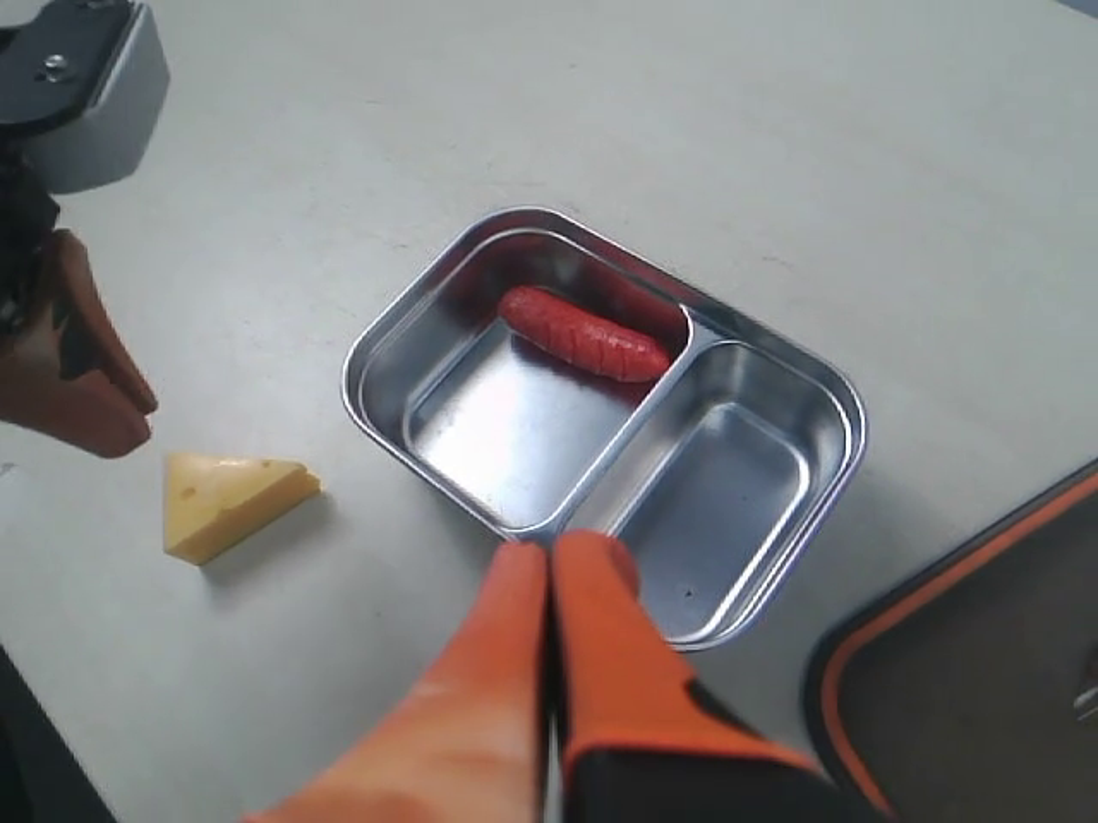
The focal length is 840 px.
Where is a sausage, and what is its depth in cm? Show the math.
Location: (601, 347)
Endpoints: (571, 364), (593, 315)
Apparent size = √((593 − 571)² + (364 − 315)²) = 54 px
Physical size ≈ 2.8 cm
Distance = focal length × physical size ÷ apparent size = 840 × 2.8 ÷ 54 = 43.6 cm
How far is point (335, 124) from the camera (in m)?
0.577
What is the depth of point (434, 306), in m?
0.441
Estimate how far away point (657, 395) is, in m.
0.398
